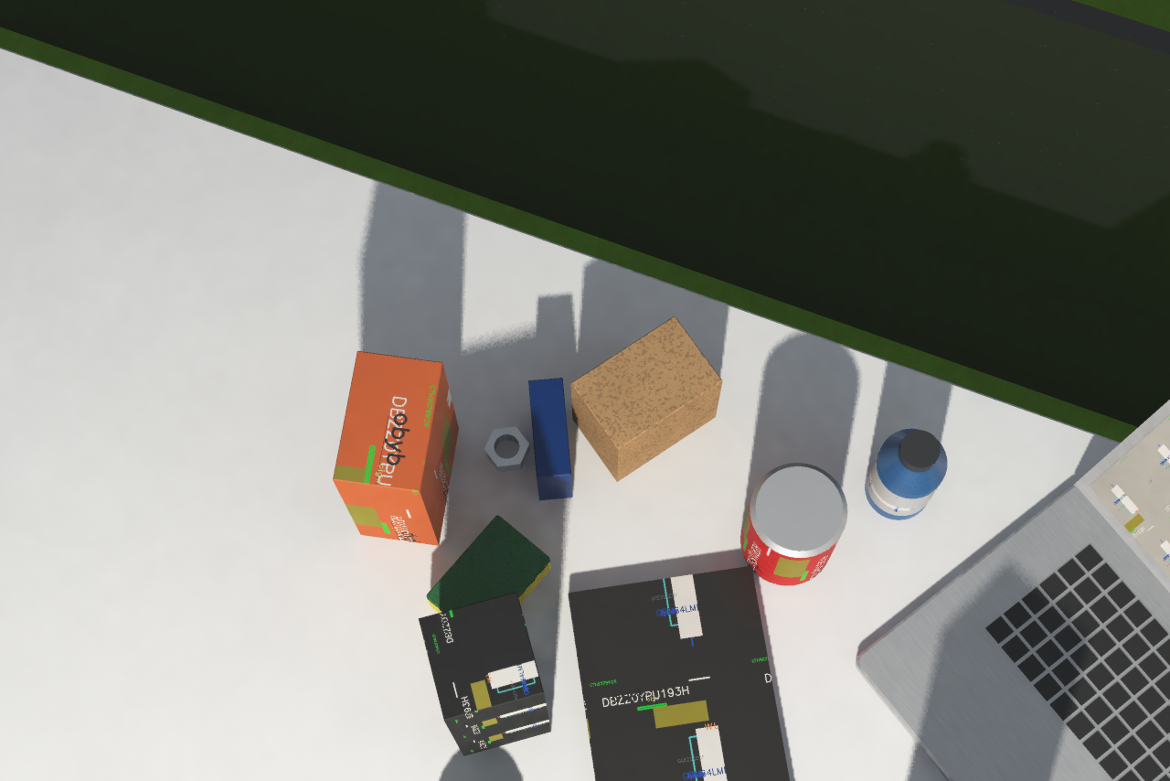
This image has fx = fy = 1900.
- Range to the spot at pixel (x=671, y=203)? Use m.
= 2.19
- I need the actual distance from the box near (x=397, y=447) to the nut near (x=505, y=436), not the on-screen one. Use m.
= 0.18
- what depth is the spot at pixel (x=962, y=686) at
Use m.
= 1.49
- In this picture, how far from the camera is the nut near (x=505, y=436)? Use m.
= 1.56
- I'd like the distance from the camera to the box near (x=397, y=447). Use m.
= 1.39
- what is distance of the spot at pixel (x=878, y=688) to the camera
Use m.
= 1.49
